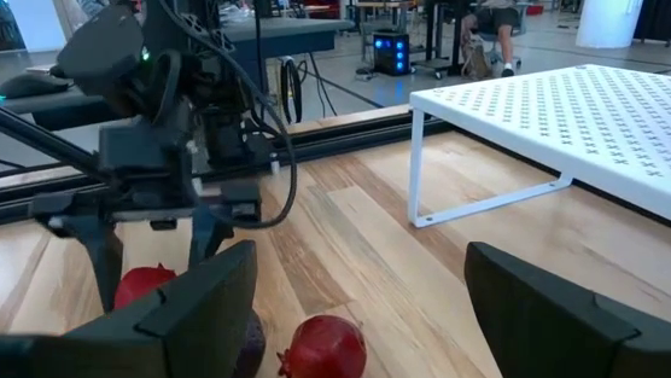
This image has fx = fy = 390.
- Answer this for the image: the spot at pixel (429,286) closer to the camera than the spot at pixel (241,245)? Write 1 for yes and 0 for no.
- 0
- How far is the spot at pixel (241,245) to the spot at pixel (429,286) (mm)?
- 254 millimetres
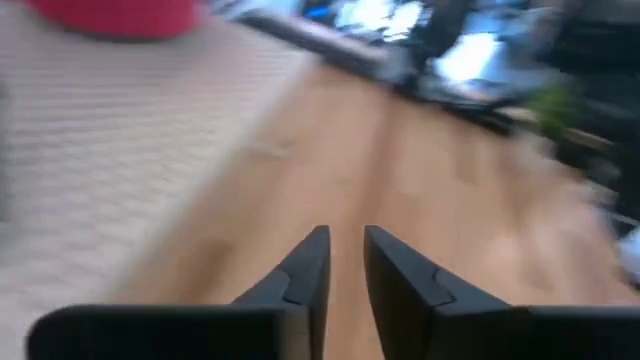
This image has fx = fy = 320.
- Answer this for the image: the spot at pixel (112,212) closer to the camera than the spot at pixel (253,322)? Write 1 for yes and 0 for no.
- 0
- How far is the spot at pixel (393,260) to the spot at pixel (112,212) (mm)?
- 134 millimetres
